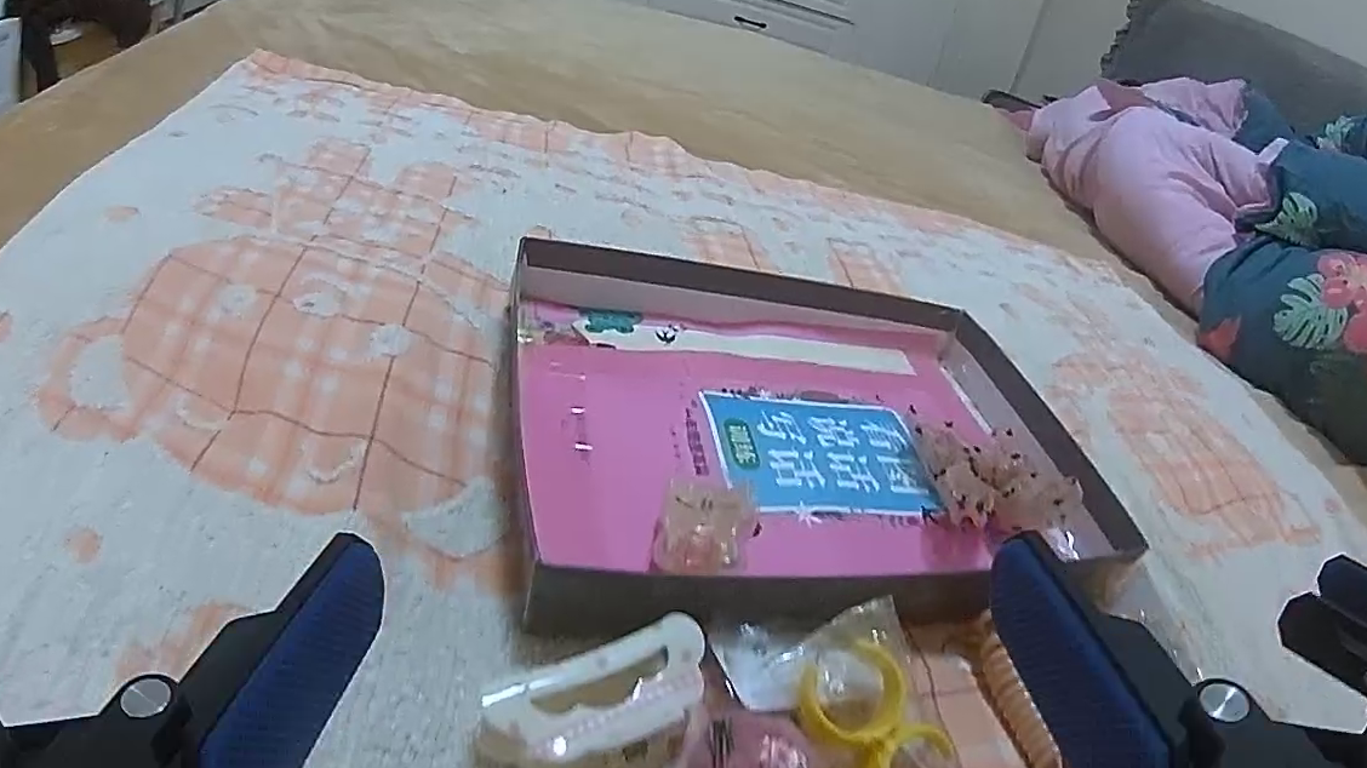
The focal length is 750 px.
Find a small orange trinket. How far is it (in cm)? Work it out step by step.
Position in the image: (704, 526)
Edge pixels: (660, 517), (746, 542)
Apparent size = √((746 - 660)² + (542 - 517)²) = 90 px
Actual size ≈ 3.4 cm
Depth = focal length × actual size / apparent size = 750 × 3.4 / 90 = 28.3 cm
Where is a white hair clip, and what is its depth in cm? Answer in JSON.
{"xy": [593, 701], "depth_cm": 20.1}
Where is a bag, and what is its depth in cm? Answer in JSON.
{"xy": [871, 714], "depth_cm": 21.8}
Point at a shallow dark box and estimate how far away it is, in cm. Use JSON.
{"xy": [1023, 393], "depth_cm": 43.3}
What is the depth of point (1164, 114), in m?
0.960
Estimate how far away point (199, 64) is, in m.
0.620
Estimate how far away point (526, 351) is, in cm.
38.0
